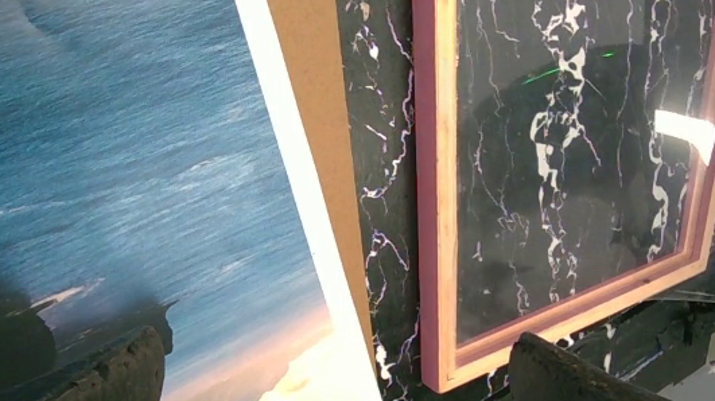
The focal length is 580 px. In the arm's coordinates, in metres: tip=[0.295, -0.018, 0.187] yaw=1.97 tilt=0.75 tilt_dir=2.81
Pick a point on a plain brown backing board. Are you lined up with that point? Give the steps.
Plain brown backing board: at (317, 88)
Where the gripper would land, going straight down: (154, 205)
Gap right in the picture ≈ 0.090 m
Gap up in the picture ≈ 0.052 m
Picture right, in the arm's axes = (cos(yaw), sin(yaw)) = (cos(1.97), sin(1.97)) = (-0.389, 0.921)
Picture up, in the arm's axes = (-sin(yaw), cos(yaw)) = (-0.921, -0.389)
Move = gap right * picture right + gap up * picture up = 0.090 * (-0.389, 0.921) + 0.052 * (-0.921, -0.389) = (-0.083, 0.063) m
Target = tip + move = (0.295, -0.018) + (-0.083, 0.063) = (0.212, 0.045) m
Distance to move = sqrt((-0.083)^2 + 0.063^2) = 0.104 m
Lined up (within 0.02 m)? 0.104 >= 0.02, so no
